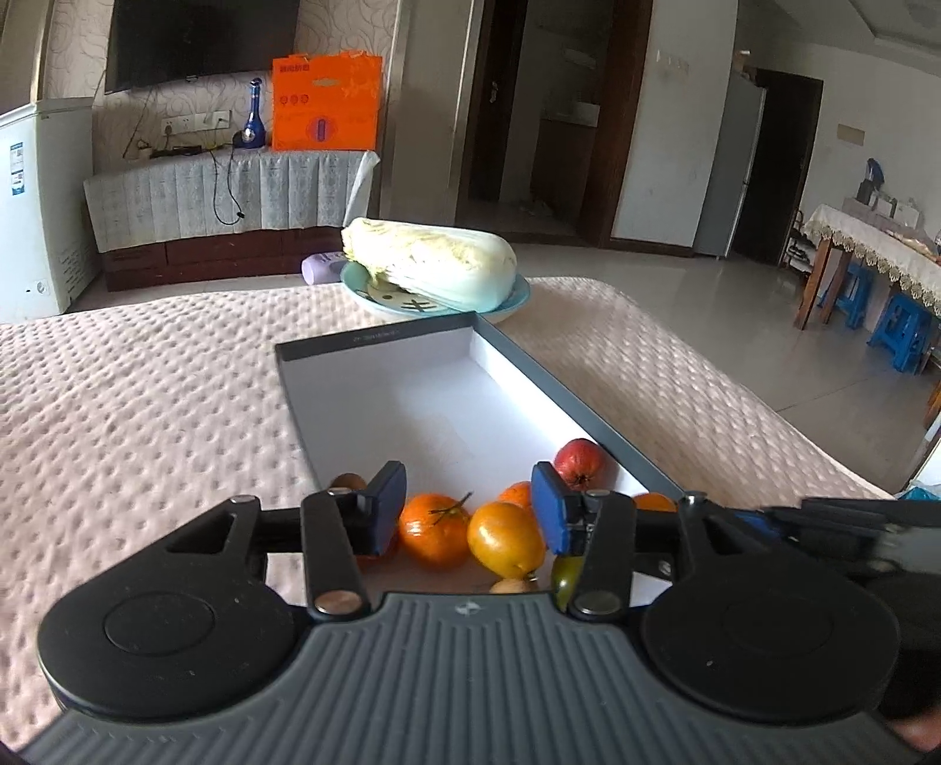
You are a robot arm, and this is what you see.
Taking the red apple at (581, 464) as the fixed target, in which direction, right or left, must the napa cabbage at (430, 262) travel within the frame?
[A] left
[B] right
[B] right
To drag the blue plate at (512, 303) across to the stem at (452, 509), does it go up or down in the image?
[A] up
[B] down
[B] down
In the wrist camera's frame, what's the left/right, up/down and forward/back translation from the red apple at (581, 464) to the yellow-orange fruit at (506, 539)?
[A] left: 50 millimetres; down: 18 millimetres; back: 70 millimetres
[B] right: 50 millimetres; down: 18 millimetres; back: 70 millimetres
[A] left: 50 millimetres; down: 18 millimetres; back: 70 millimetres
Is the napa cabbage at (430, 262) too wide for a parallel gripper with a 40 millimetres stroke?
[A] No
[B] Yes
[B] Yes
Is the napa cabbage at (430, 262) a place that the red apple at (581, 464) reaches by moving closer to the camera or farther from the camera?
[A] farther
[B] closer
[A] farther
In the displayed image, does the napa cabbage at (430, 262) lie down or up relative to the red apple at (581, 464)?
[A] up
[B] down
[A] up
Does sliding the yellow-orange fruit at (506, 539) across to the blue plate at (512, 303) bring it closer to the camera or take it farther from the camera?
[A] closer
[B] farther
[B] farther
